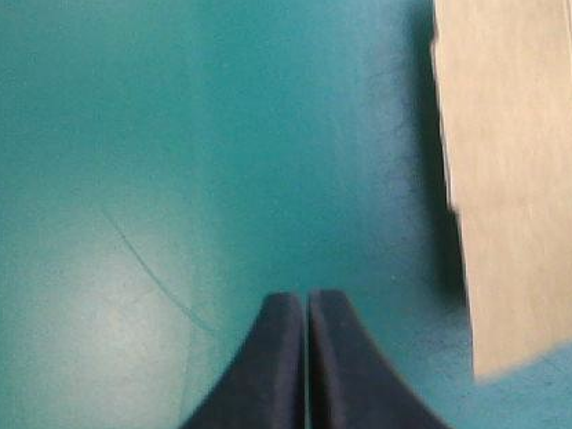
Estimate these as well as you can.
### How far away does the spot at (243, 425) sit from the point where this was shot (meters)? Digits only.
0.079

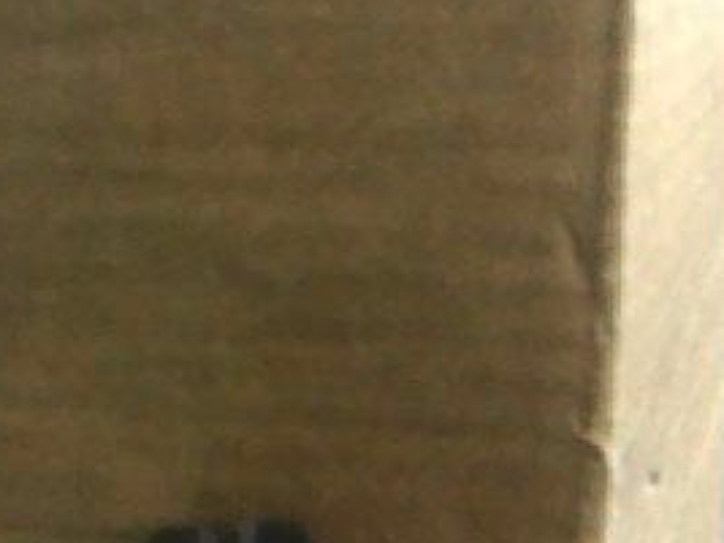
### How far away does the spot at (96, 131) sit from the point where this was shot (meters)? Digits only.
0.112

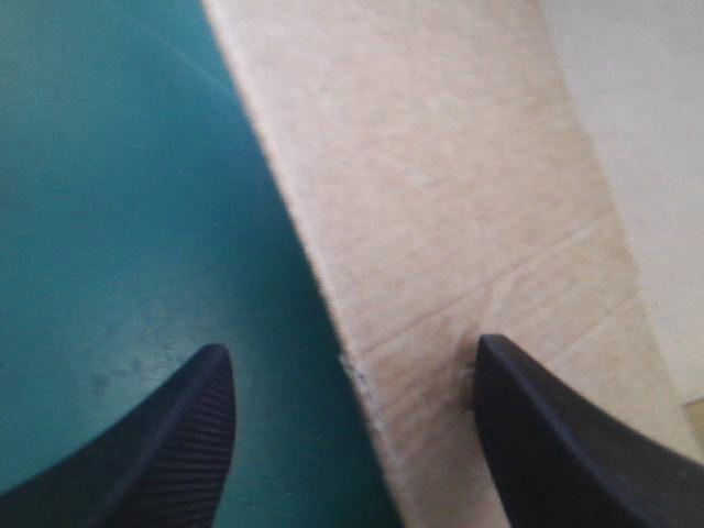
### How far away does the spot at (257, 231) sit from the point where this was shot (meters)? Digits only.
0.221

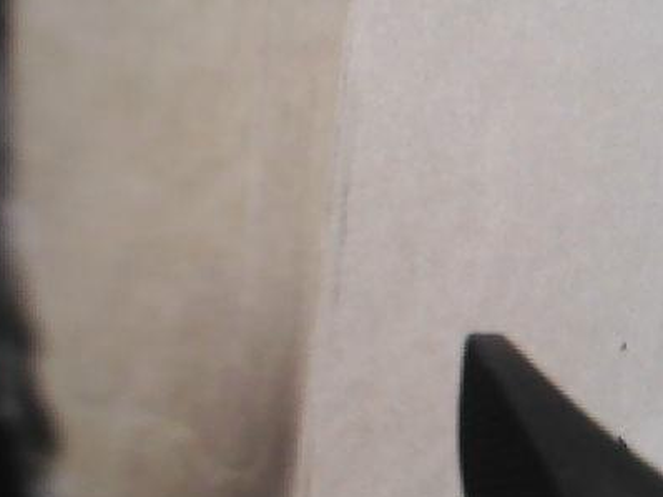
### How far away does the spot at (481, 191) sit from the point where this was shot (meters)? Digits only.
0.189

